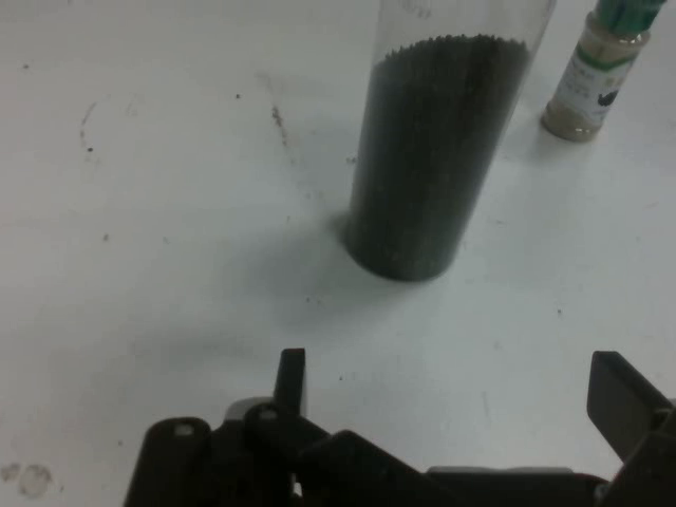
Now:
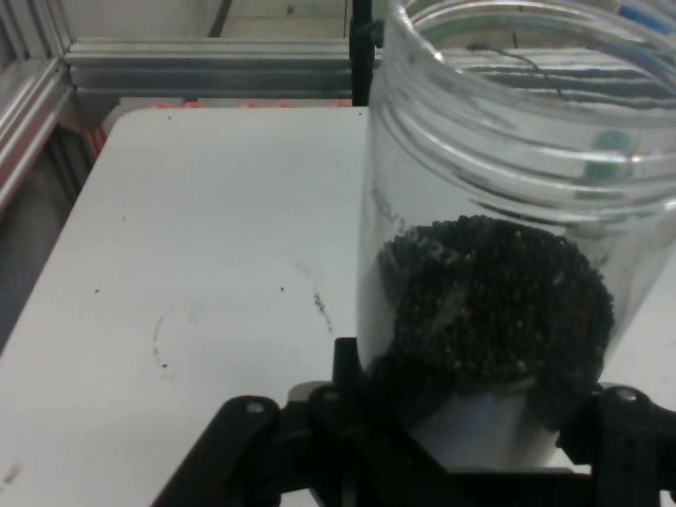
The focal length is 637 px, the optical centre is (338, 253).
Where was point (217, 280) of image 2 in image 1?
[164, 77]
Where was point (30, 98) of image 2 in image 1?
out of view
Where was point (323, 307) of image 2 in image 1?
[280, 120]
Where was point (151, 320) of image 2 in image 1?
[82, 104]
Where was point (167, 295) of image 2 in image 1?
[104, 83]
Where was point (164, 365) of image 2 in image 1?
[89, 149]
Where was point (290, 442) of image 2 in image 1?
moved
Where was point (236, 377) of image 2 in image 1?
[170, 173]
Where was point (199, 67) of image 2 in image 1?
out of view
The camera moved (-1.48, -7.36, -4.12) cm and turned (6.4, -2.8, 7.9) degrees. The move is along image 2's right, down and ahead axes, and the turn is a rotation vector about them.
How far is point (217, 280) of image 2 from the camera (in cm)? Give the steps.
Same point in image 1: (164, 77)
Lens distortion: small
Without the rotation = (164, 77) rotated by (-6.4, 2.8, -7.9) degrees = (184, 175)
Parallax in y = 175 − 280 = -105 px
Pixels from centre = 175 − 253 = -78 px
Depth = (focal length × move down − pixels from centre × move ahead) / parallax = (637 × (-7.36) − (-78) × (-4.12)) / (-105) = (-4688.32 − 321.36) / (-105) = -5009.68 / (-105) = 47.7 cm
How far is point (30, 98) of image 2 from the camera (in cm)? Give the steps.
Same point in image 1: out of view, so can't triangulate
Estimated depth ≈ 77.1 cm
